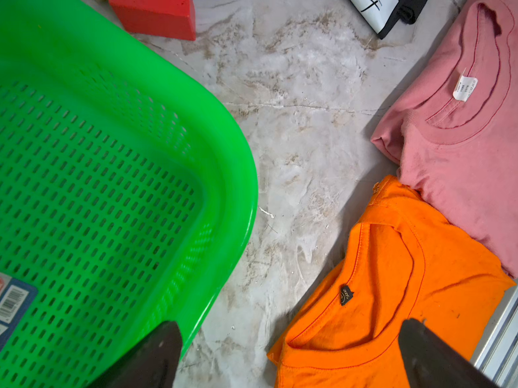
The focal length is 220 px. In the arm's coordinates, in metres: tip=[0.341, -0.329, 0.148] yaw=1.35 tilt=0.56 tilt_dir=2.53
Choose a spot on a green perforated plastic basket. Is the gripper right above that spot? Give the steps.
Green perforated plastic basket: at (118, 191)
Going straight down, the gripper lands at: (261, 264)
Offset right in the picture ≈ -0.123 m
Offset up in the picture ≈ 0.066 m
Picture right, in the arm's axes = (cos(yaw), sin(yaw)) = (cos(1.35), sin(1.35)) = (0.219, 0.976)
Picture up, in the arm's axes = (-sin(yaw), cos(yaw)) = (-0.976, 0.219)
Move = offset right × picture right + offset up × picture up = -0.123 × (0.219, 0.976) + 0.066 × (-0.976, 0.219) = (-0.091, -0.106) m
New position = tip + move = (0.341, -0.329) + (-0.091, -0.106) = (0.250, -0.435) m
Distance to move = √((-0.091)² + (-0.106)²) = 0.140 m
Lined up (within 0.02 m)? 0.140 ≥ 0.02, so no
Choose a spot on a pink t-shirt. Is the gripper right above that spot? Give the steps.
Pink t-shirt: at (484, 157)
Going straight down, the gripper lands at: (261, 264)
Offset right in the picture ≈ 0.260 m
Offset up in the picture ≈ 0.111 m
Picture right, in the arm's axes = (cos(yaw), sin(yaw)) = (cos(1.35), sin(1.35)) = (0.219, 0.976)
Picture up, in the arm's axes = (-sin(yaw), cos(yaw)) = (-0.976, 0.219)
Move = offset right × picture right + offset up × picture up = 0.260 × (0.219, 0.976) + 0.111 × (-0.976, 0.219) = (-0.051, 0.278) m
New position = tip + move = (0.341, -0.329) + (-0.051, 0.278) = (0.290, -0.051) m
Distance to move = √((-0.051)² + 0.278²) = 0.283 m
Lined up (within 0.02 m)? 0.283 ≥ 0.02, so no
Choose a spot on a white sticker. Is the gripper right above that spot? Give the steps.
White sticker: at (466, 83)
Going straight down, the gripper lands at: (261, 264)
Offset right in the picture ≈ 0.224 m
Offset up in the picture ≈ 0.185 m
Picture right, in the arm's axes = (cos(yaw), sin(yaw)) = (cos(1.35), sin(1.35)) = (0.219, 0.976)
Picture up, in the arm's axes = (-sin(yaw), cos(yaw)) = (-0.976, 0.219)
Move = offset right × picture right + offset up × picture up = 0.224 × (0.219, 0.976) + 0.185 × (-0.976, 0.219) = (-0.132, 0.259) m
New position = tip + move = (0.341, -0.329) + (-0.132, 0.259) = (0.209, -0.070) m
Distance to move = √((-0.132)² + 0.259²) = 0.291 m
Lined up (within 0.02 m)? 0.291 ≥ 0.02, so no
